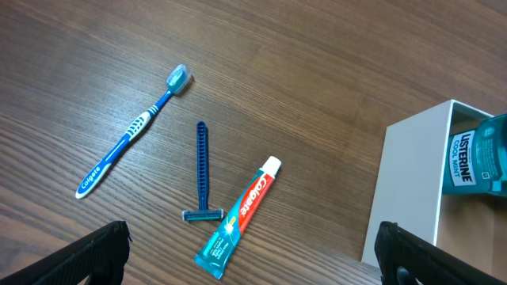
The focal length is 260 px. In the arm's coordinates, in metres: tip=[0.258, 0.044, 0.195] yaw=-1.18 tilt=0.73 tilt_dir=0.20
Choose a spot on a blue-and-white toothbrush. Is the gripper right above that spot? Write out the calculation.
Blue-and-white toothbrush: at (130, 130)
Where the gripper would land: (223, 218)
Offset right in the picture ≈ -0.108 m
Offset up in the picture ≈ 0.095 m
Picture right, in the arm's axes = (cos(yaw), sin(yaw)) = (cos(-1.18), sin(-1.18)) = (0.381, -0.925)
Picture up, in the arm's axes = (-sin(yaw), cos(yaw)) = (0.925, 0.381)
Move = offset right * picture right + offset up * picture up = -0.108 * (0.381, -0.925) + 0.095 * (0.925, 0.381) = (0.047, 0.136) m
New position = tip + move = (0.258, 0.044) + (0.047, 0.136) = (0.305, 0.180) m
Length of the move = sqrt(0.047^2 + 0.136^2) = 0.144 m
Lined up (within 0.02 m)? 0.144 >= 0.02, so no
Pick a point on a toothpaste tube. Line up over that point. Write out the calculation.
Toothpaste tube: at (237, 218)
Where the gripper would land: (223, 218)
Offset right in the picture ≈ 0.015 m
Offset up in the picture ≈ 0.002 m
Picture right, in the arm's axes = (cos(yaw), sin(yaw)) = (cos(-1.18), sin(-1.18)) = (0.381, -0.925)
Picture up, in the arm's axes = (-sin(yaw), cos(yaw)) = (0.925, 0.381)
Move = offset right * picture right + offset up * picture up = 0.015 * (0.381, -0.925) + 0.002 * (0.925, 0.381) = (0.008, -0.013) m
New position = tip + move = (0.258, 0.044) + (0.008, -0.013) = (0.266, 0.031) m
Length of the move = sqrt(0.008^2 + (-0.013)^2) = 0.015 m
Lined up to begin with (within 0.02 m)? 0.015 < 0.02, so yes
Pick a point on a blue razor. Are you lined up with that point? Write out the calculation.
Blue razor: at (201, 174)
Where the gripper would land: (223, 218)
Offset right in the picture ≈ -0.026 m
Offset up in the picture ≈ 0.049 m
Picture right, in the arm's axes = (cos(yaw), sin(yaw)) = (cos(-1.18), sin(-1.18)) = (0.381, -0.925)
Picture up, in the arm's axes = (-sin(yaw), cos(yaw)) = (0.925, 0.381)
Move = offset right * picture right + offset up * picture up = -0.026 * (0.381, -0.925) + 0.049 * (0.925, 0.381) = (0.035, 0.043) m
New position = tip + move = (0.258, 0.044) + (0.035, 0.043) = (0.293, 0.087) m
Length of the move = sqrt(0.035^2 + 0.043^2) = 0.055 m
Lined up (within 0.02 m)? 0.055 >= 0.02, so no
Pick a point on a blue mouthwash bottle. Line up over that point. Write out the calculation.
Blue mouthwash bottle: at (479, 154)
Where the gripper would land: (223, 218)
Offset right in the picture ≈ 0.237 m
Offset up in the picture ≈ 0.061 m
Picture right, in the arm's axes = (cos(yaw), sin(yaw)) = (cos(-1.18), sin(-1.18)) = (0.381, -0.925)
Picture up, in the arm's axes = (-sin(yaw), cos(yaw)) = (0.925, 0.381)
Move = offset right * picture right + offset up * picture up = 0.237 * (0.381, -0.925) + 0.061 * (0.925, 0.381) = (0.147, -0.196) m
New position = tip + move = (0.258, 0.044) + (0.147, -0.196) = (0.405, -0.152) m
Length of the move = sqrt(0.147^2 + (-0.196)^2) = 0.245 m
Lined up to begin with (within 0.02 m)? 0.245 >= 0.02, so no
